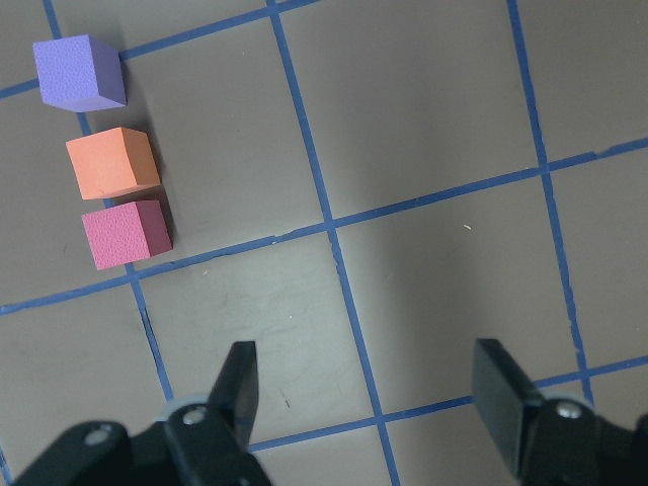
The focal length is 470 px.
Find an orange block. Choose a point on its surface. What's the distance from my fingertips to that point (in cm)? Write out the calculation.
Where the fingertips would meet: at (366, 356), depth ≈ 15.9 cm
Orange block: at (113, 162), depth ≈ 48.0 cm
Forward = object depth - fingertip depth = 48.0 - 15.9 = 32.1 cm
Right of the fingertips ≈ -23.4 cm
Down from the fingertips ≈ -11.9 cm
Straight-line distance = √(forward² + right² + down²) = √(32.1² + (-23.4)² + (-11.9)²) = 41.5 cm
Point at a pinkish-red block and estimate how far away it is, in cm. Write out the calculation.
Location: (127, 233)
Opposite edges: (120, 206), (134, 261)
Size in pixels = √((134 - 120)² + (261 - 206)²) = 57 px
Real size ≈ 5.8 cm
Distance = focal length × real size / size in pixels = 470 × 5.8 / 57 = 47.8 cm
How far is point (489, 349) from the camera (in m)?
0.138
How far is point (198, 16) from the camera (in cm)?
51.3
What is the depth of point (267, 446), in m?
0.575
